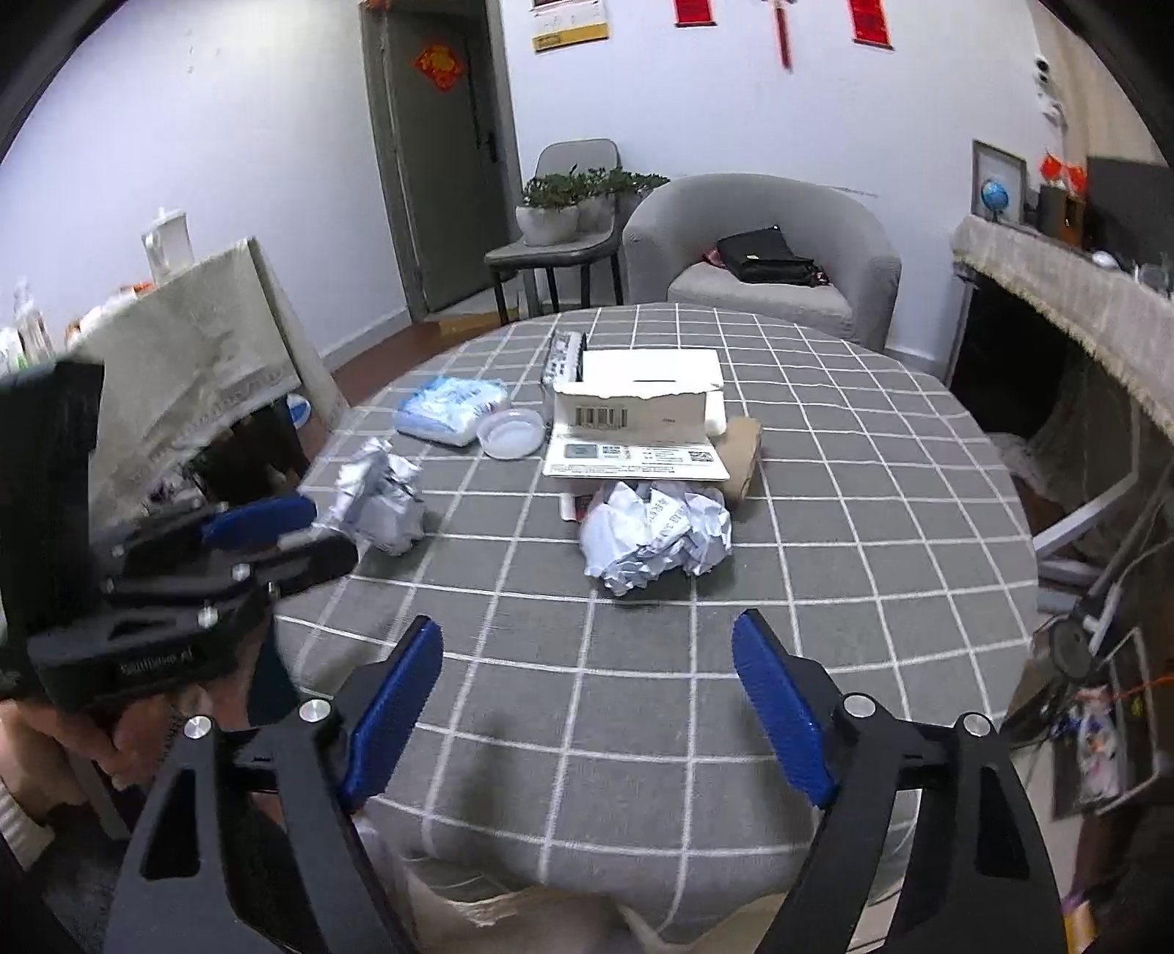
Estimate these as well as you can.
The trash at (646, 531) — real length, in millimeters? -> 61 mm
